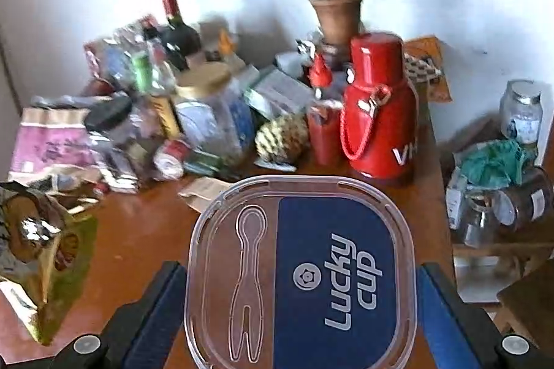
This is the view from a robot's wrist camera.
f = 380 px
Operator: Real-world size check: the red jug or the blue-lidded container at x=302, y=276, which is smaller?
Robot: the blue-lidded container
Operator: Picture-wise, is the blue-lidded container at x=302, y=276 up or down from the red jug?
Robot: down
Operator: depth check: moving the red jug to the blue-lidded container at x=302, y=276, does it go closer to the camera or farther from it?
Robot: closer
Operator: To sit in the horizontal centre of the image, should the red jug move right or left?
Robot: left
